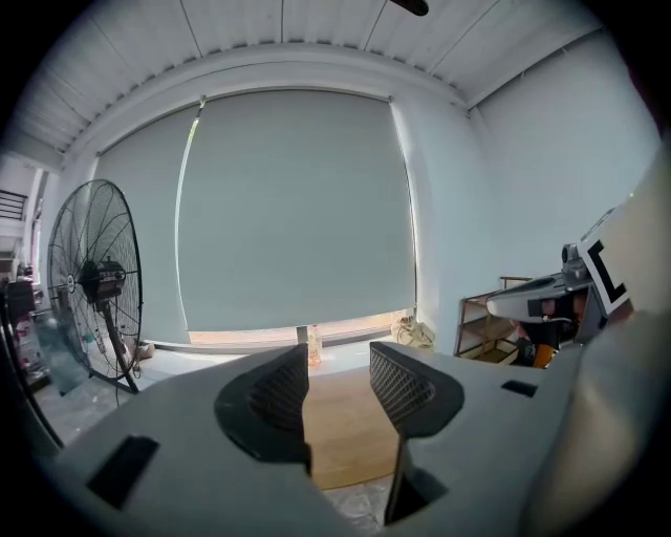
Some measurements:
Which is further off, the point at (382, 274) or the point at (266, 200)?
Answer: the point at (382, 274)
camera to the point at (219, 253) distance pls
Answer: about 0.862 metres
The point at (394, 394) vs the point at (463, 183), which is nearer the lens?
Answer: the point at (394, 394)
Give the depth of the point at (303, 233) relative to the camera.
Answer: about 0.972 metres
How far back from the lens is the point at (223, 301)?
Answer: about 0.875 metres
